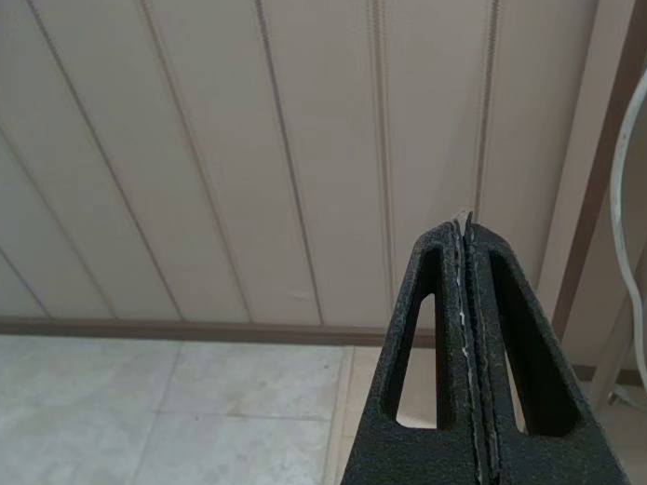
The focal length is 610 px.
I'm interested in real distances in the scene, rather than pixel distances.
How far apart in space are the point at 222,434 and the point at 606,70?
74.7 centimetres

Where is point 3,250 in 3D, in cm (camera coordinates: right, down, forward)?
(-46.9, 1.4, 97.8)

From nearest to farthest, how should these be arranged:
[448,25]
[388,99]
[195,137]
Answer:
[448,25] → [388,99] → [195,137]

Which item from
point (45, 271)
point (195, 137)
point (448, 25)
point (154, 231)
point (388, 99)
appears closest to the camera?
point (448, 25)

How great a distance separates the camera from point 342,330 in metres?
1.020

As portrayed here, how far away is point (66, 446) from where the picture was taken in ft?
3.187

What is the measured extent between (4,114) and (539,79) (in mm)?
628

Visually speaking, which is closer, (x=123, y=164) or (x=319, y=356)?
(x=123, y=164)

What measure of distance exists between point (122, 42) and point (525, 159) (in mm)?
472

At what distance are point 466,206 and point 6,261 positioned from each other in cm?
69.8

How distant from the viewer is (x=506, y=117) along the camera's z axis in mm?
683

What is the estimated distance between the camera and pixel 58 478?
0.938 metres

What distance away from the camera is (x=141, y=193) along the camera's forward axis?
2.802 feet

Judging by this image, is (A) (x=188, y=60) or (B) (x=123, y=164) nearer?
(A) (x=188, y=60)

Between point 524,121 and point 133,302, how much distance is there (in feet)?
2.224

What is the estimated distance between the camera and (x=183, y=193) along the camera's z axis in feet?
2.770

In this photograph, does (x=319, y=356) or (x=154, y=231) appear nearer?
(x=154, y=231)

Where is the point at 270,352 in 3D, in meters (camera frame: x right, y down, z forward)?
(-0.084, 0.185, 1.039)

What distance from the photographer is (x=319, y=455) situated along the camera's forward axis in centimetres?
90.3

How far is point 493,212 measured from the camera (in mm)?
789

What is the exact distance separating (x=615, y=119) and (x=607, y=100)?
1.7 centimetres

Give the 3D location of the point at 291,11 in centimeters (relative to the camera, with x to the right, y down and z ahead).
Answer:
(-2.9, -23.6, 64.1)

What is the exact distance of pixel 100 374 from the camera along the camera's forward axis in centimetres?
104.3
